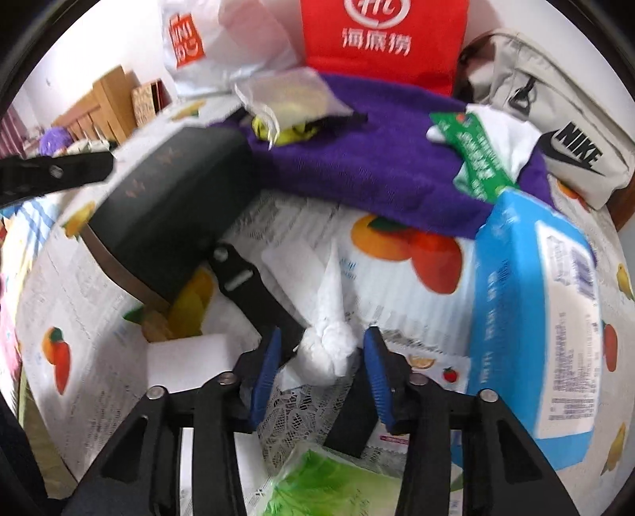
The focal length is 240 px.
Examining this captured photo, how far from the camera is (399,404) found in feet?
0.21

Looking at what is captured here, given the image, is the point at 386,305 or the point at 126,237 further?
the point at 386,305

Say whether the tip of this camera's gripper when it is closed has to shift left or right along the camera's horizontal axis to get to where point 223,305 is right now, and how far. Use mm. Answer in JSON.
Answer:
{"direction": "left", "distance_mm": 64}

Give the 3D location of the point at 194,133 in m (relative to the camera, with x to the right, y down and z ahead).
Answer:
(-0.092, -0.098, 0.138)

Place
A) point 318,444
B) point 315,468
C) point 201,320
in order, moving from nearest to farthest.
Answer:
point 315,468
point 318,444
point 201,320

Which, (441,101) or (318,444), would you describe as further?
(441,101)

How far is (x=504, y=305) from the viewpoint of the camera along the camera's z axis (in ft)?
0.32

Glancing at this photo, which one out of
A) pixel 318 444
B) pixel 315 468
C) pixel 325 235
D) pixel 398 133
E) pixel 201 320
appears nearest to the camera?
pixel 315 468

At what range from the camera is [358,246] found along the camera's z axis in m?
0.16

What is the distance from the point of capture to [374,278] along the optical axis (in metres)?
0.15

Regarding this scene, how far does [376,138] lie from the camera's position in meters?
0.22

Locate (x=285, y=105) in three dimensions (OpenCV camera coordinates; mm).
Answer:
(-34, -151, 186)

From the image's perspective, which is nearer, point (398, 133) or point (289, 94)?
point (289, 94)

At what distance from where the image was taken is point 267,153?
158 mm

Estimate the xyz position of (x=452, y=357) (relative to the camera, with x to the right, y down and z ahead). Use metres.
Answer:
(0.077, 0.052, 0.124)

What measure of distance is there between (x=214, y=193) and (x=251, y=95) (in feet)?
0.44

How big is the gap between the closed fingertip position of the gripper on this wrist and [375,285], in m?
0.05

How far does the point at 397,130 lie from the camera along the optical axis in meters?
0.23

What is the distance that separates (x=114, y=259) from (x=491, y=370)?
19.7 cm

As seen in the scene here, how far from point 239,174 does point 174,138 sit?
0.07 meters

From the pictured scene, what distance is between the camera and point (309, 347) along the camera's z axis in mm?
120

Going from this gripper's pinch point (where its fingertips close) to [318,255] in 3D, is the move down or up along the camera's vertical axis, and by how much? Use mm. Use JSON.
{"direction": "up", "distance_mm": 46}

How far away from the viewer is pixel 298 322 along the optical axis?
0.459 feet

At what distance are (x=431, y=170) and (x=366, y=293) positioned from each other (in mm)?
137

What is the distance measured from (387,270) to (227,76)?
37.6 centimetres

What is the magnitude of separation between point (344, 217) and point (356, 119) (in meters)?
0.12

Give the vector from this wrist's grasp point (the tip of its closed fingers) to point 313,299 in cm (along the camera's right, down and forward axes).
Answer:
(-0.6, -1.9, 1.7)
